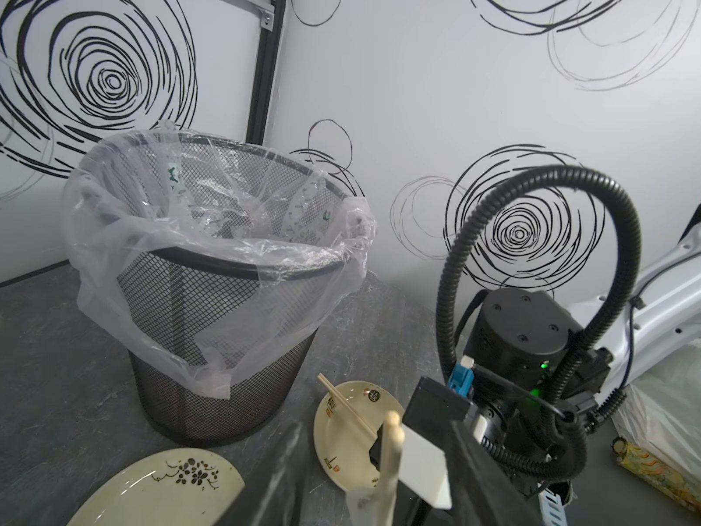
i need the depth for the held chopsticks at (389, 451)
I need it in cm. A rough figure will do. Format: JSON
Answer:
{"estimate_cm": 9}
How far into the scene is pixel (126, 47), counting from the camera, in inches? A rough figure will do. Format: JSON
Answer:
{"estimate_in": 19}
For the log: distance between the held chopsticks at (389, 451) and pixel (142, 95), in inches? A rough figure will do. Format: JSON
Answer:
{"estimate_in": 25}
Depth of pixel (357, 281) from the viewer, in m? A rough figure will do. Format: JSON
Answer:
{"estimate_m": 0.29}
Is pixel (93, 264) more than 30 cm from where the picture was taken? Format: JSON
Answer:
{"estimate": false}
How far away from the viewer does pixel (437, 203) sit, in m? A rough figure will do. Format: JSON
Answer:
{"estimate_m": 0.67}
